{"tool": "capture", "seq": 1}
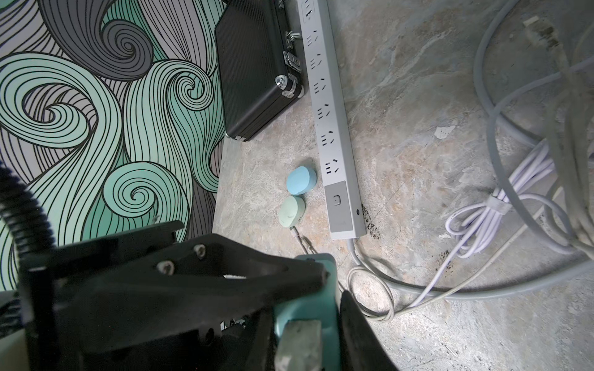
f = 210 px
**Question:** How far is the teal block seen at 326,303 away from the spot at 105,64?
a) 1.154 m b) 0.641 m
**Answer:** b

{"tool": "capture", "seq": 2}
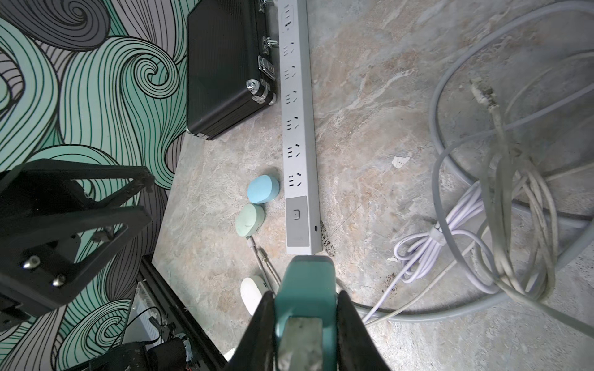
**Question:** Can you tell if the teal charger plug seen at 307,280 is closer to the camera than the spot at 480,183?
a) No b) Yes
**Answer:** b

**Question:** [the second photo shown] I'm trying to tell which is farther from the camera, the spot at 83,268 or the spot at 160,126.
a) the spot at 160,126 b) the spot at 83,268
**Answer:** a

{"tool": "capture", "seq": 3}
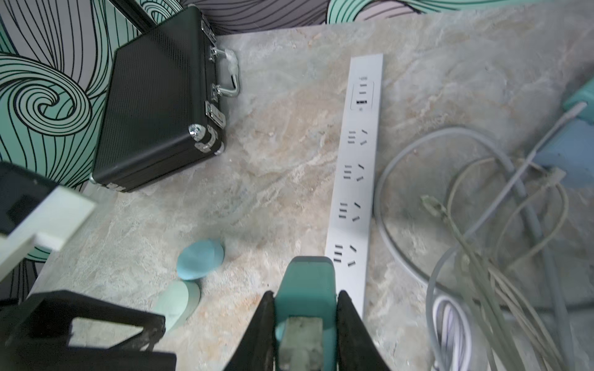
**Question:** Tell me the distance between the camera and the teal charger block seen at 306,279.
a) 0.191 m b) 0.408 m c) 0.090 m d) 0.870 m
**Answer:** c

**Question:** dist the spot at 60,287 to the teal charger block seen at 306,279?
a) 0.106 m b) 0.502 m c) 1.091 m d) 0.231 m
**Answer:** b

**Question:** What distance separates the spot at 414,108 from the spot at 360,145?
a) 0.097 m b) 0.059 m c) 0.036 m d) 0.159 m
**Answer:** a

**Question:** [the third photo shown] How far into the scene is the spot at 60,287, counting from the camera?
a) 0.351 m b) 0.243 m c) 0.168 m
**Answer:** a

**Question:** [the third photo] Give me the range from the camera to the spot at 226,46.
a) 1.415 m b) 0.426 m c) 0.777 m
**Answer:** b

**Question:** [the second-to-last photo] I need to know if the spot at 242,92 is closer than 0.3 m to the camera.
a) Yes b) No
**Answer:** b

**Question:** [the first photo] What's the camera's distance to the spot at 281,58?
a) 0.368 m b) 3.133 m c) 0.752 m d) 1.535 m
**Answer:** a

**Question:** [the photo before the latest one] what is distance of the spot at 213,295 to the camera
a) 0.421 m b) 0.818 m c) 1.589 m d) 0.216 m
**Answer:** a

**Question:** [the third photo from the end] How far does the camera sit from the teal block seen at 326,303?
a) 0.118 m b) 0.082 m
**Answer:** b

